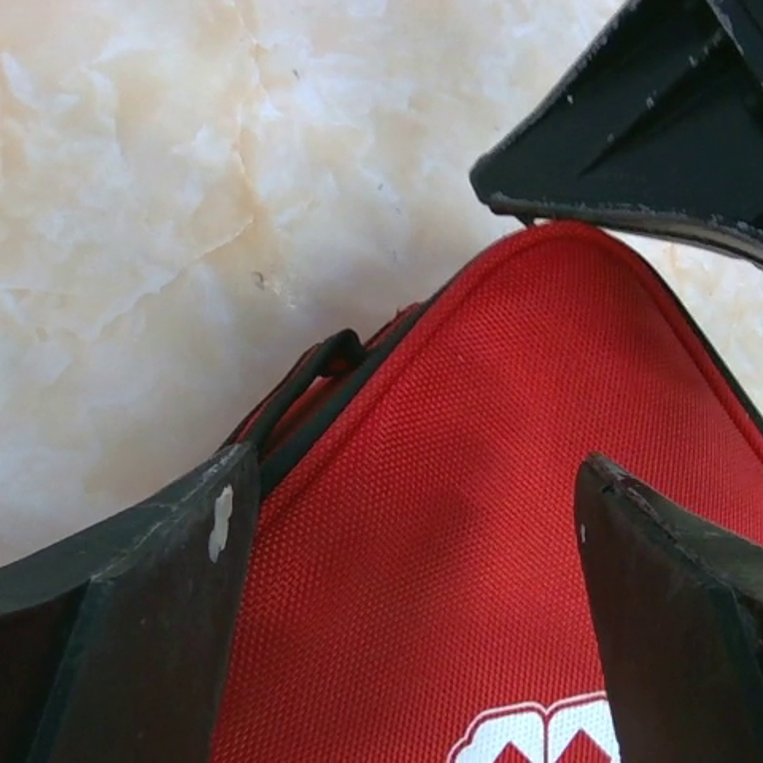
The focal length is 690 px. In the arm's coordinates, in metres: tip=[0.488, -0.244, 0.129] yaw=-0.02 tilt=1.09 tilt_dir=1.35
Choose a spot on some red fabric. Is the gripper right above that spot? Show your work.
Red fabric: pixel (417, 627)
Spot straight below the gripper: (390, 473)
Offset right in the picture ≈ 0.009 m
Offset up in the picture ≈ -0.035 m
Picture right, in the arm's axes = (cos(yaw), sin(yaw)) = (cos(-0.02), sin(-0.02)) = (1.000, -0.020)
Picture up, in the arm's axes = (-sin(yaw), cos(yaw)) = (0.020, 1.000)
Move = offset right * picture right + offset up * picture up = 0.009 * (1.000, -0.020) + (-0.035) * (0.020, 1.000) = (0.008, -0.035) m
New position = tip + move = (0.488, -0.244) + (0.008, -0.035) = (0.496, -0.279) m
Length of the move = sqrt(0.008^2 + (-0.035)^2) = 0.036 m
Lined up (within 0.02 m)? 0.036 >= 0.02, so no
